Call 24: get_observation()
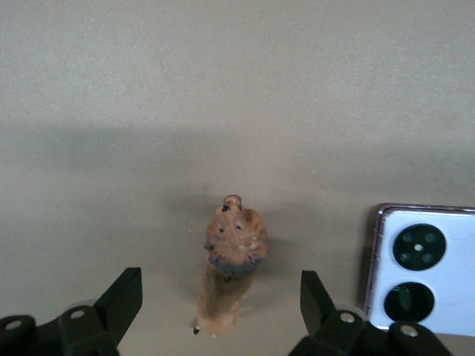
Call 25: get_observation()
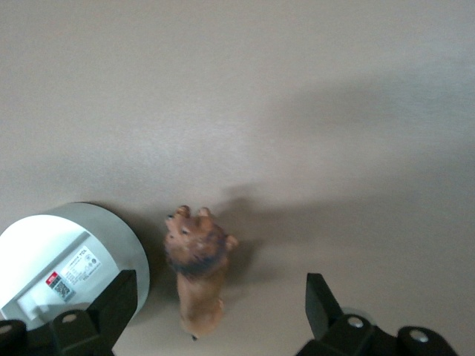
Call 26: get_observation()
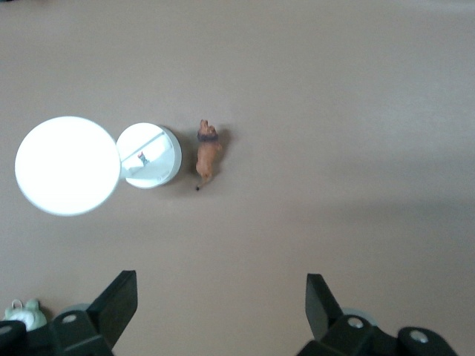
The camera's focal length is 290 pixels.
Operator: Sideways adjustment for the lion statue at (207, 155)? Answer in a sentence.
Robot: The arm's lateral step to align the jaws with the lion statue at (207, 155) is 1.8 inches to the left.
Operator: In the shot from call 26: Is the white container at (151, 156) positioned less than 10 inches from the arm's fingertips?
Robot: No
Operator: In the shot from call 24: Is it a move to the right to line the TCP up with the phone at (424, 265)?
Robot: Yes
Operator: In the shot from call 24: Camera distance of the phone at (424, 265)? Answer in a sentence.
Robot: The phone at (424, 265) appears at a camera distance of 7.0 inches.
